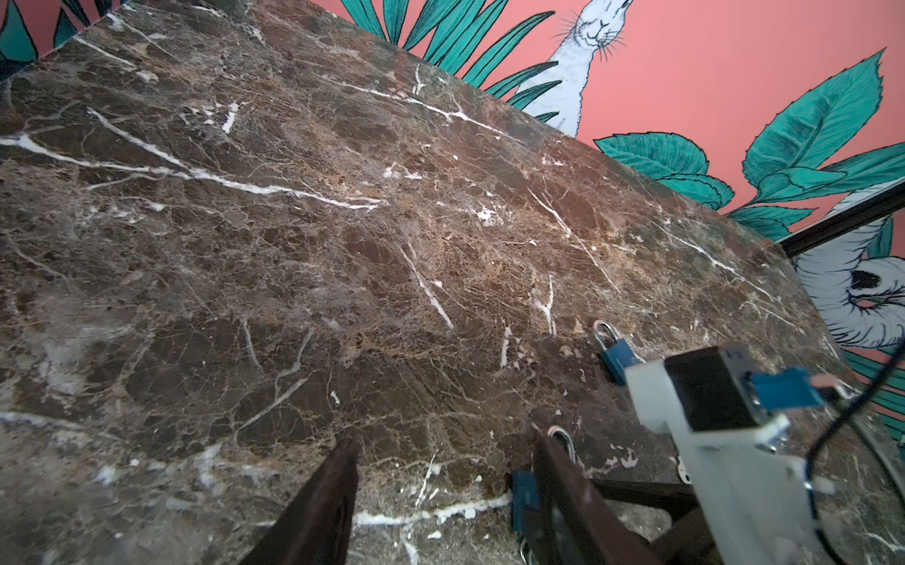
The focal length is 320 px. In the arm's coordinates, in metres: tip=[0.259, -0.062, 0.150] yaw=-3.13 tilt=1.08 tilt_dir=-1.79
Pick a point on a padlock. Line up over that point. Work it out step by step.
Padlock: pixel (617, 356)
Where the gripper would land: (353, 476)
Gap right in the picture: about 0.248 m
Gap up in the picture: about 0.098 m
Picture right, in the arm's axes = (cos(yaw), sin(yaw)) = (cos(-3.13), sin(-3.13)) = (-1.000, -0.012)
Picture up, in the arm's axes = (-sin(yaw), cos(yaw)) = (0.012, -1.000)
Move = gap right * picture right + gap up * picture up = 0.248 * (-1.000, -0.012) + 0.098 * (0.012, -1.000) = (-0.247, -0.101) m
Goal = tip + move = (0.259, -0.062) + (-0.247, -0.101) = (0.012, -0.163) m
Length of the move = sqrt((-0.247)^2 + (-0.101)^2) = 0.267 m
Lined up already (within 0.02 m)? 0.267 >= 0.02, so no
